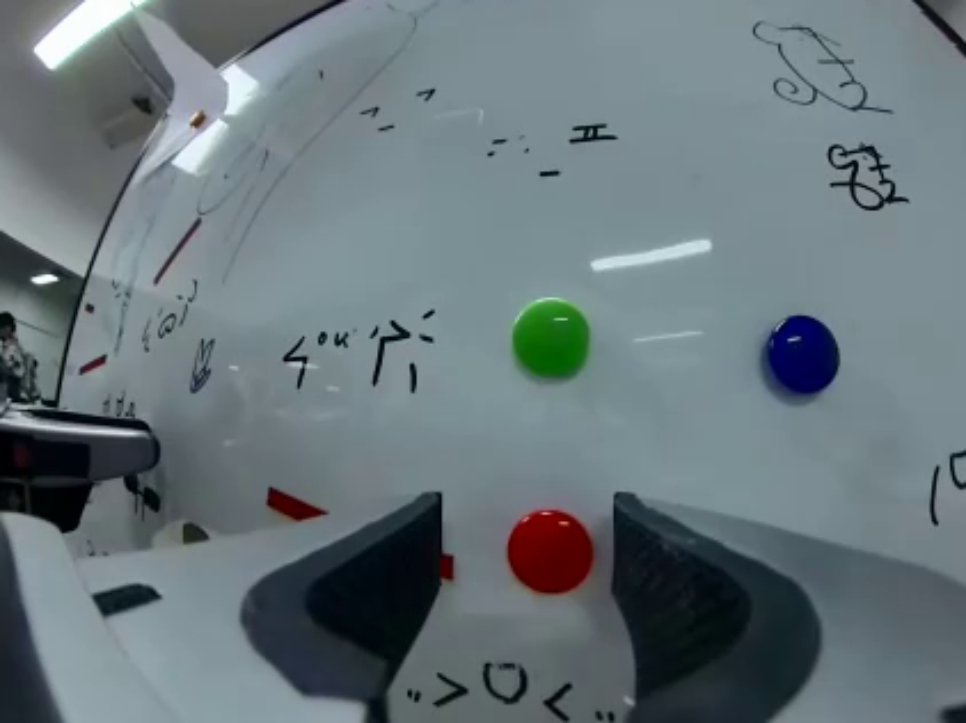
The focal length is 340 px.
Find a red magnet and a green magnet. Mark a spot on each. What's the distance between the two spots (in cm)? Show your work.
Red magnet: at (550, 547), depth ≈ 11.0 cm
Green magnet: at (550, 339), depth ≈ 12.8 cm
Difference in the image plane ≈ 7.4 cm
Depth difference = 12.8 - 11.0 = 1.8 cm
Straight-line distance = √(difference in the image plane² + depth difference²) = √(7.4² + 1.8²) = 7.6 cm
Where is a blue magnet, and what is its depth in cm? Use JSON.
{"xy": [804, 353], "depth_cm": 10.6}
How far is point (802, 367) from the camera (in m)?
0.105
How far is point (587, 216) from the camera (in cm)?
14.9
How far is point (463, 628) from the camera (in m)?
0.106
